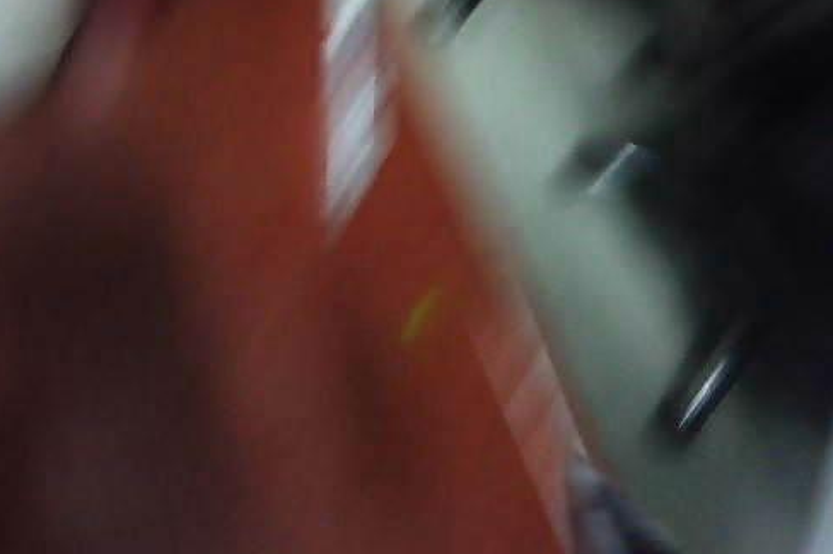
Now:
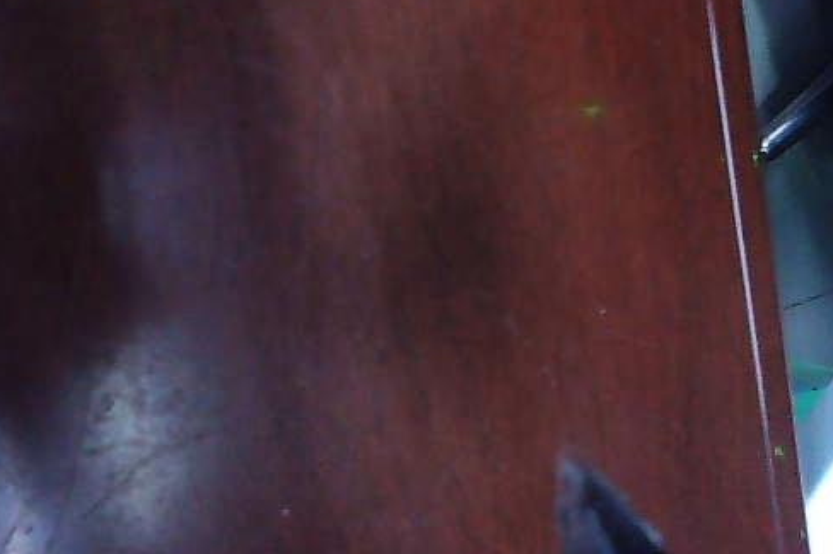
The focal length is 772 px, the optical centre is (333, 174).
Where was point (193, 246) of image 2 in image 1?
out of view
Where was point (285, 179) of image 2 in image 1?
out of view
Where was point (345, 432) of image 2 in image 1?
out of view
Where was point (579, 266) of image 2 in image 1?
out of view
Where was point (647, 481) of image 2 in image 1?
out of view
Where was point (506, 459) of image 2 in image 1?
out of view
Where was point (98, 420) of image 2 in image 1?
out of view
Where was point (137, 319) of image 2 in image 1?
out of view
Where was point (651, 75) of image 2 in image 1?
[494, 479]
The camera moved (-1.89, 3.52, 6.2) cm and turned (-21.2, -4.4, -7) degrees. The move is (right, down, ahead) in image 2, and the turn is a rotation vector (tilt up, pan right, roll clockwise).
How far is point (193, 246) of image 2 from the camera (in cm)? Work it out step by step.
Match in image 1: out of view, so can't triangulate
Depth ~ 17.3 cm
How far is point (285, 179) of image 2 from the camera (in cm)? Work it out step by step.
Match in image 1: out of view, so can't triangulate
Depth ~ 17.8 cm
